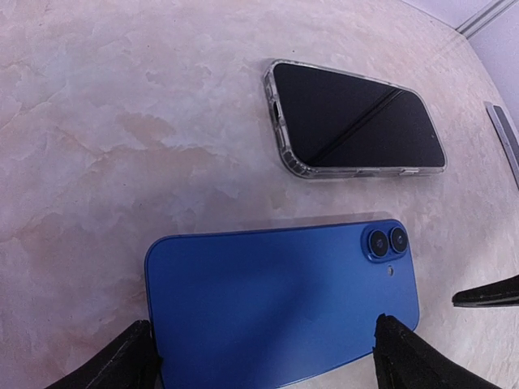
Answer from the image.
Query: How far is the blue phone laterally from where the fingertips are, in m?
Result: Right: 0.006 m.
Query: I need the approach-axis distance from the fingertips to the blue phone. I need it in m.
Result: About 0.022 m.
